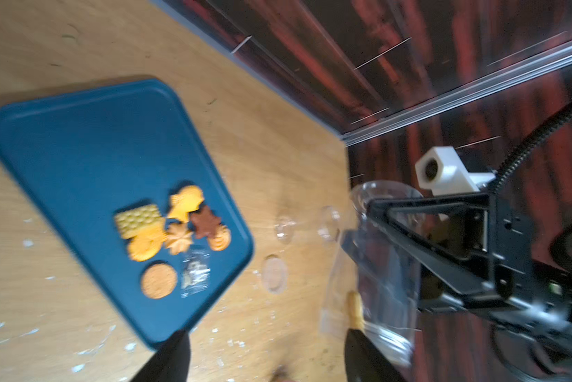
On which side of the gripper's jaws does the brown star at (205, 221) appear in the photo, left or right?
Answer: Left.
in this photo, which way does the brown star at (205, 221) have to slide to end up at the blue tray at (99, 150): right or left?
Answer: Left.
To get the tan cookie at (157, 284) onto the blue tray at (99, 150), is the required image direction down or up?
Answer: Up.
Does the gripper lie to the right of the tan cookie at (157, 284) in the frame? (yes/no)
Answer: Yes.
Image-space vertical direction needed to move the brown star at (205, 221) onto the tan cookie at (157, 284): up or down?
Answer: Down.
